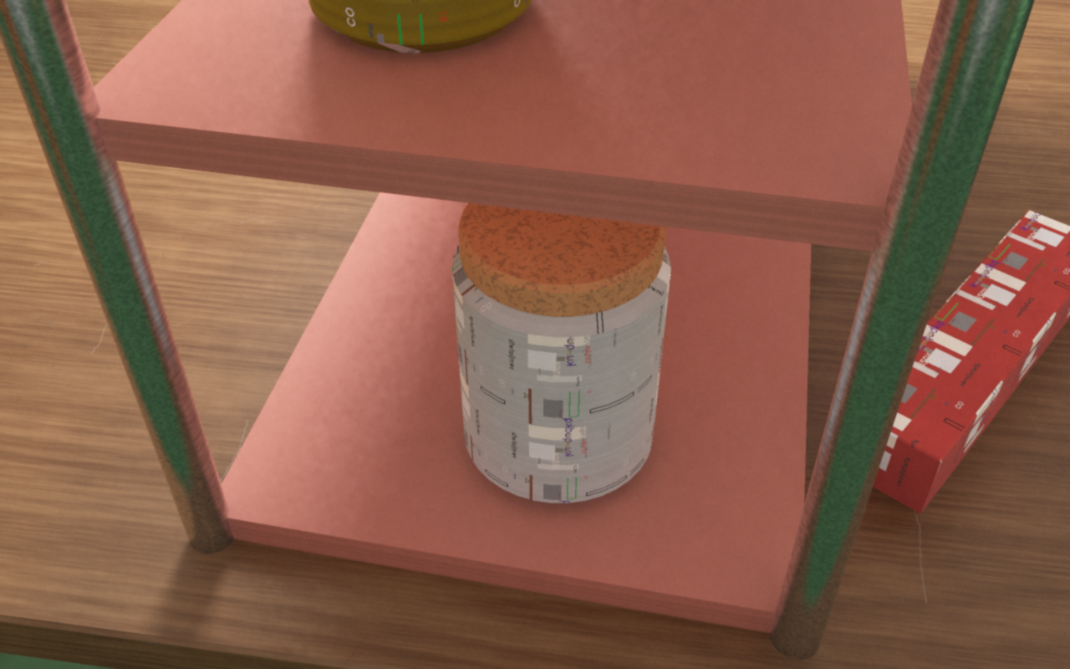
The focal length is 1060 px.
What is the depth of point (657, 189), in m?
0.29
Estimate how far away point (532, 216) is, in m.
0.40
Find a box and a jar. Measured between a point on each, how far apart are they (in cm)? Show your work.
Box: at (977, 356), depth ≈ 48.4 cm
Jar: at (558, 348), depth ≈ 38.2 cm
Offset across the image ≈ 19.4 cm
Depth offset = 48.4 − 38.2 = 10.2 cm
Total distance = √(offset across the image² + depth offset²) = √(19.4² + 10.2²) = 21.9 cm
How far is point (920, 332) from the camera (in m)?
0.30
